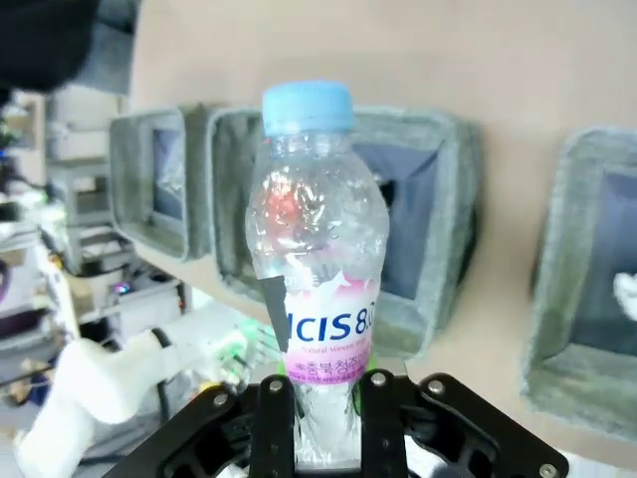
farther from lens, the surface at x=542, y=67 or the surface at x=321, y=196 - the surface at x=542, y=67
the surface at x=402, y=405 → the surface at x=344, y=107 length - 8.8 cm
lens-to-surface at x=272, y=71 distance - 43.1 cm
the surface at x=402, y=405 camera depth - 9.4 cm
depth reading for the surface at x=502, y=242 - 30.7 cm
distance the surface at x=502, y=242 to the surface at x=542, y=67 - 16.7 cm
